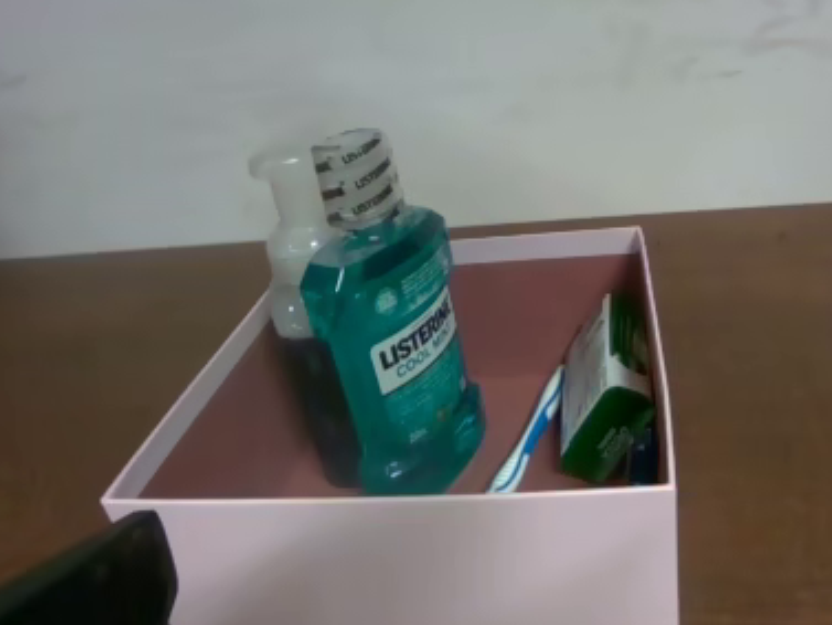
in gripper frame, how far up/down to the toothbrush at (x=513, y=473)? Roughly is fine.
In the gripper's own frame, the vertical correction needed to align with the toothbrush at (x=513, y=473) is 6 in down.

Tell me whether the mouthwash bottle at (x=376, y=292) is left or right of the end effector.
From what I can see, left.

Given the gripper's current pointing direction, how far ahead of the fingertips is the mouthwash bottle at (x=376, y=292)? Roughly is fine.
Approx. 7 in.

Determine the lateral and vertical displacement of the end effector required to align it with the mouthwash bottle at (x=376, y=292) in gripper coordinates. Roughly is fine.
The gripper should go 2 in left and 2 in down.

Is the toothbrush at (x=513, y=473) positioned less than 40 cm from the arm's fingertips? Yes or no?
yes

